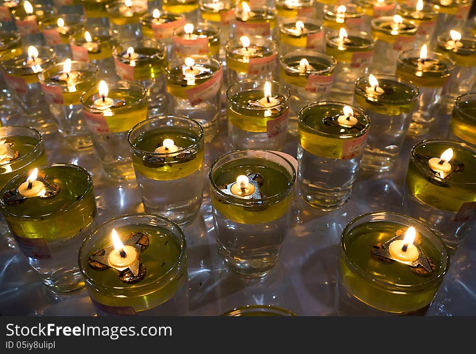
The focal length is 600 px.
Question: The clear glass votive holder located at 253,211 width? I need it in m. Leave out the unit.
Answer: 0.059

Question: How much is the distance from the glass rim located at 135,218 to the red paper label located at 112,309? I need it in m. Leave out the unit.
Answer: 0.074

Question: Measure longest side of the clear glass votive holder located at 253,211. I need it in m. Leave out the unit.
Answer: 0.096

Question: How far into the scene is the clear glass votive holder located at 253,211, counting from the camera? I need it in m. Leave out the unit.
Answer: 0.427

